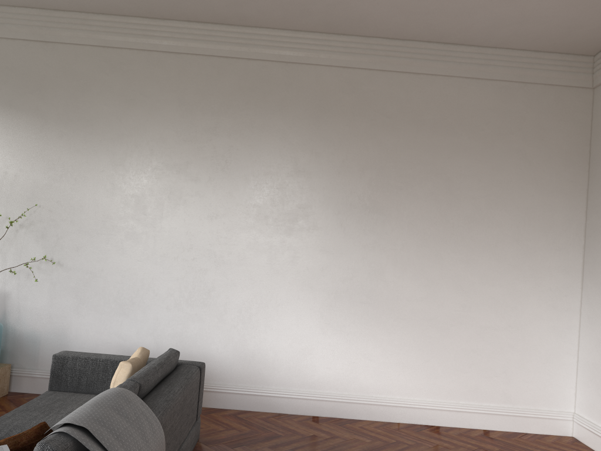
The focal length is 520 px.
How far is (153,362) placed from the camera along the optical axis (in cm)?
367

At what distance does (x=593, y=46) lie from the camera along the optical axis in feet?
17.4

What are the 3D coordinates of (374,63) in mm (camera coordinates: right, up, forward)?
(785, 1830, 5503)

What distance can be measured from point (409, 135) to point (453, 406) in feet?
9.36

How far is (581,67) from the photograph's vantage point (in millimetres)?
5520

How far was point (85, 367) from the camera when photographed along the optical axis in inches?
168

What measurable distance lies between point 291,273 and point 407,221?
1330 millimetres

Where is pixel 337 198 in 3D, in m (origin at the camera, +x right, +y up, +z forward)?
(0.38, 0.40, 5.46)

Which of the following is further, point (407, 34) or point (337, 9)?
point (407, 34)

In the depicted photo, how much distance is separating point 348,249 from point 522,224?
6.07 feet

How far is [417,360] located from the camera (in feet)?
17.7

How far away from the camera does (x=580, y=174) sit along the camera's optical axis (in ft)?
18.1

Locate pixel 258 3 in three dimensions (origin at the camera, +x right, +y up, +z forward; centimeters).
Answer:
(-40, 224, 498)

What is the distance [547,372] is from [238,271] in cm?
338

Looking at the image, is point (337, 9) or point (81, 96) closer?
point (337, 9)

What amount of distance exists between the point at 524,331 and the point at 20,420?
15.2ft

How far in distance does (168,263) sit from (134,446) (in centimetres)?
307

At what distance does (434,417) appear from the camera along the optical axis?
17.6 ft

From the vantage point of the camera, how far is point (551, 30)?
198 inches

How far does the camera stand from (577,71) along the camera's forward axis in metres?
5.52
